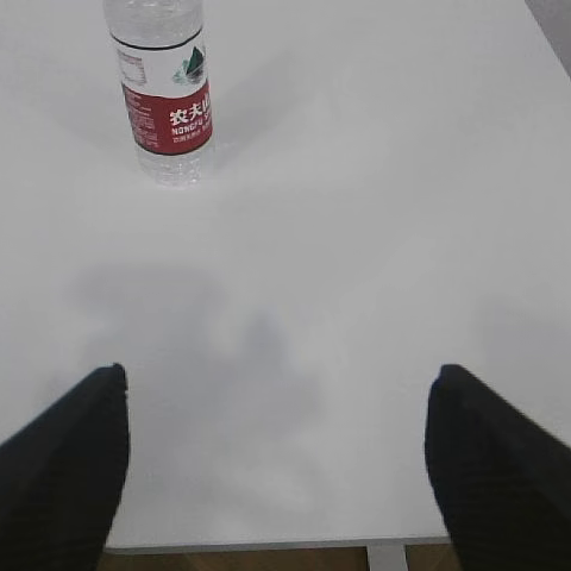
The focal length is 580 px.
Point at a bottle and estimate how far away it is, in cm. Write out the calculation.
Location: (162, 95)
Edges: (125, 94), (207, 87)
Size in pixels = √((207 − 125)² + (94 − 87)²) = 82 px
True size ≈ 5.7 cm
Depth = focal length × true size ÷ size in pixels = 580 × 5.7 ÷ 82 = 40.3 cm
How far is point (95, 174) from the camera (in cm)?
48.0
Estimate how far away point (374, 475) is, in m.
0.329
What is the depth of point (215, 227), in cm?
44.7
